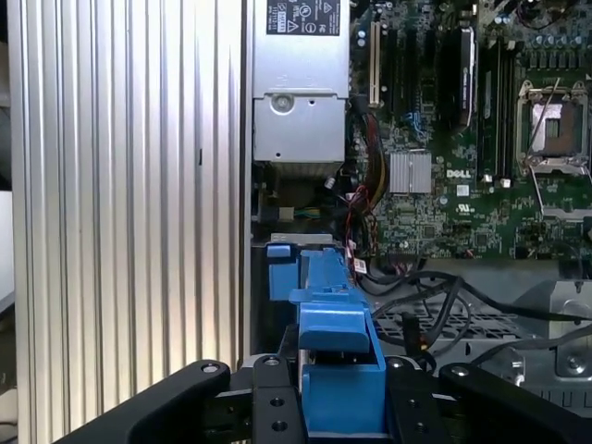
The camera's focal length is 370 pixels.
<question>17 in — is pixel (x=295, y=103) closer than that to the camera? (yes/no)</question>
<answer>yes</answer>
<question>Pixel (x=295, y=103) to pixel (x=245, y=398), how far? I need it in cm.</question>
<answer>20.0 cm</answer>
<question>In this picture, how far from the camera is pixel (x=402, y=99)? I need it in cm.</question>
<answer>39.2 cm</answer>
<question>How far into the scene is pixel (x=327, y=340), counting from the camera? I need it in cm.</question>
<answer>10.2 cm</answer>
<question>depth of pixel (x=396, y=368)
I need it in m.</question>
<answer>0.109 m</answer>
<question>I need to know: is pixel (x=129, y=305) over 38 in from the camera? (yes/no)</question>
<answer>no</answer>
